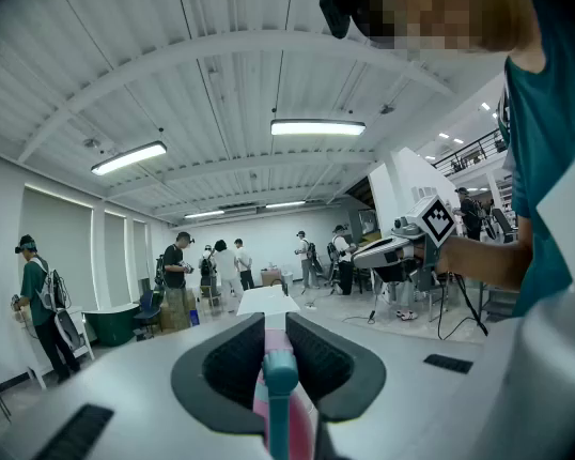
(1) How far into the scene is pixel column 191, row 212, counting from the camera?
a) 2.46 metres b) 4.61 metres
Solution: b) 4.61 metres
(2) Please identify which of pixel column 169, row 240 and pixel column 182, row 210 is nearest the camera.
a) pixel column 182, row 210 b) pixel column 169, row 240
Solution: a) pixel column 182, row 210
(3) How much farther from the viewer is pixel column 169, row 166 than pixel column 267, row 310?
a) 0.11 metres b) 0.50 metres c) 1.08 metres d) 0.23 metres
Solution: b) 0.50 metres
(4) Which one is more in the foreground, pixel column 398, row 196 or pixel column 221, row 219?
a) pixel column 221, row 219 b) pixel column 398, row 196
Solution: b) pixel column 398, row 196
